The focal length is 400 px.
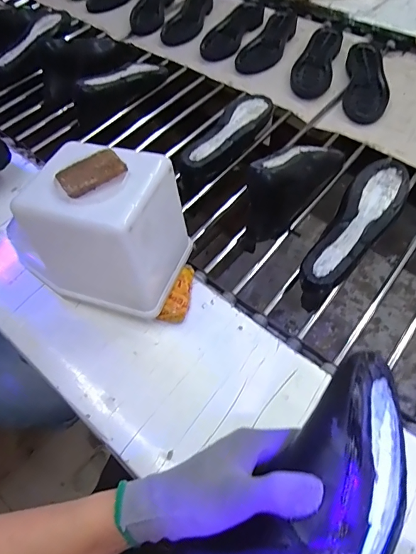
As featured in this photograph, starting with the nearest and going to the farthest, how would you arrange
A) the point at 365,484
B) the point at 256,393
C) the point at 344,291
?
the point at 365,484, the point at 256,393, the point at 344,291

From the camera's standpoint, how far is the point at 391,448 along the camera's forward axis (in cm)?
27.9

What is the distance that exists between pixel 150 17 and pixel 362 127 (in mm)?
665

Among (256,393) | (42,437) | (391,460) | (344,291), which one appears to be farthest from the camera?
(42,437)

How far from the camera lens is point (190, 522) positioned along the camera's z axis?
259mm

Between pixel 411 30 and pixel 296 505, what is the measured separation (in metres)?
1.130

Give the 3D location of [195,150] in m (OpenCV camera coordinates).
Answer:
(-0.022, -0.223, 0.698)

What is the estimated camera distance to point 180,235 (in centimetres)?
52.7

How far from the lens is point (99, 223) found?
42.1cm

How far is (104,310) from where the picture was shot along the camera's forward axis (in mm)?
557

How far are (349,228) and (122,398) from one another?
1.281ft

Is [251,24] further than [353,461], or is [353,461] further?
[251,24]

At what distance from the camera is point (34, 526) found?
0.939 feet

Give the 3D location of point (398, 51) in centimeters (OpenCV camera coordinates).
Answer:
(45.5, -54.1, 94.7)

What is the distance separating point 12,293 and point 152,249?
0.252 meters

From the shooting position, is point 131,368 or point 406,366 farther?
point 406,366

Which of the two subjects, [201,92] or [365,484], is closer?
[365,484]

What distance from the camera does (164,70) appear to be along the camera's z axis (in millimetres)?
911

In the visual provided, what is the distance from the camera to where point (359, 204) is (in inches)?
23.06

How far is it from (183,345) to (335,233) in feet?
0.921

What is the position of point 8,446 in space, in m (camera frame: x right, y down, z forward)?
(-0.590, 0.501, 1.169)

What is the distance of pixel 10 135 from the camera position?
84.6cm

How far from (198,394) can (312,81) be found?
2.446 feet
